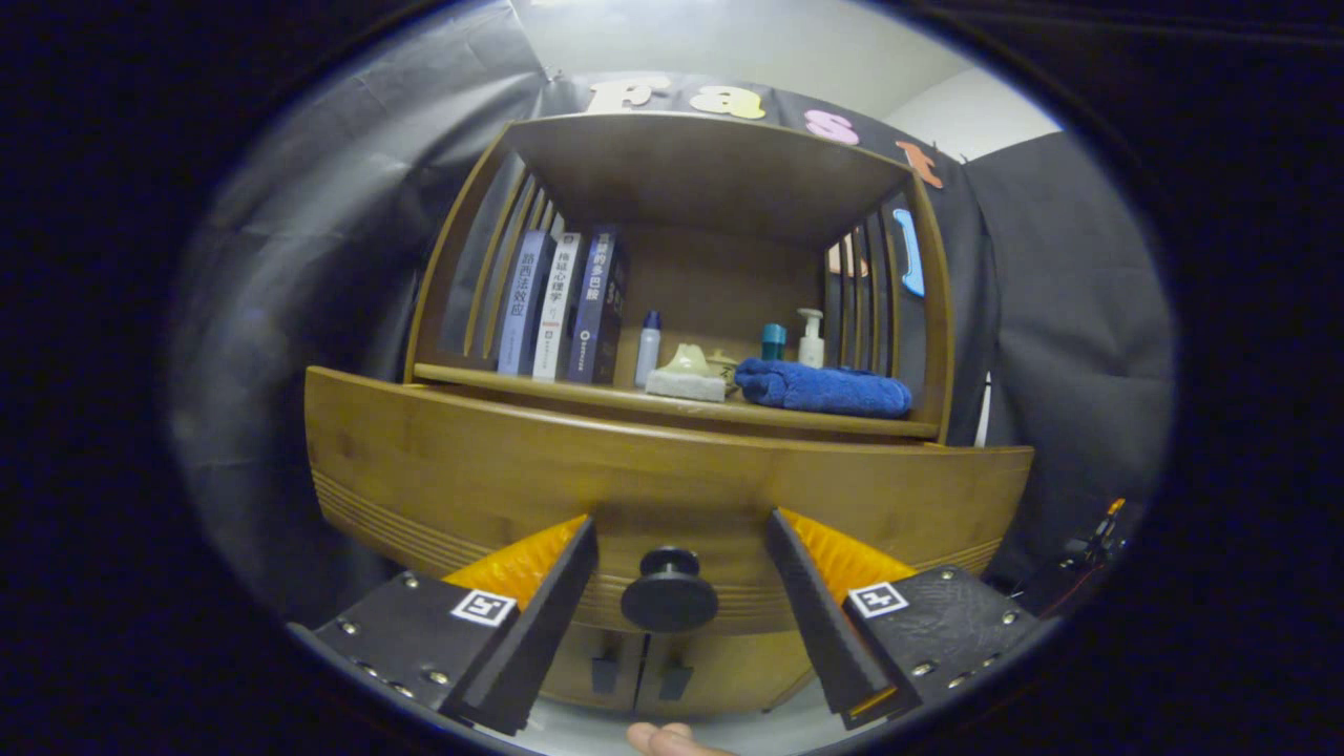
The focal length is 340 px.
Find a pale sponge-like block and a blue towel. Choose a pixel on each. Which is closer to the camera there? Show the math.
Pale sponge-like block: at (669, 384), depth ≈ 29.4 cm
Blue towel: at (781, 384), depth ≈ 32.8 cm
Comparison: 29.4 < 32.8
Closer: pale sponge-like block
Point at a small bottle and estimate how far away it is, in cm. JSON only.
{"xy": [651, 334], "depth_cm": 52.6}
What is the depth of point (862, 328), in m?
0.479
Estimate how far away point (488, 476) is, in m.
0.151
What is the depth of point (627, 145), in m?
0.350
